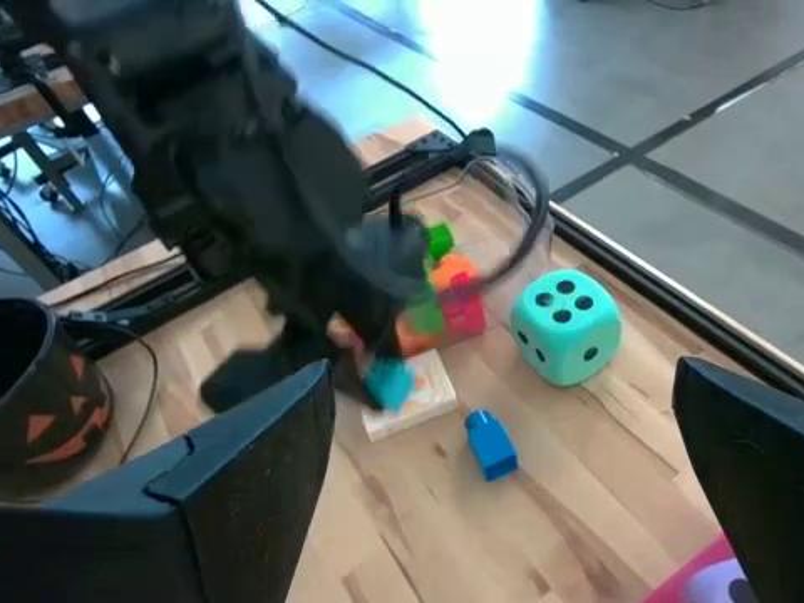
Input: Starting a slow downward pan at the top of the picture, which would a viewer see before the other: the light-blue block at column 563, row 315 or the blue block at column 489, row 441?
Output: the light-blue block
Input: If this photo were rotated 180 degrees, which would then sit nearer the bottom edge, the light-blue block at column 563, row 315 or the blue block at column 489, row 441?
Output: the light-blue block
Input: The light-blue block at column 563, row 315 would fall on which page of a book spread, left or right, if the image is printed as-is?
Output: right
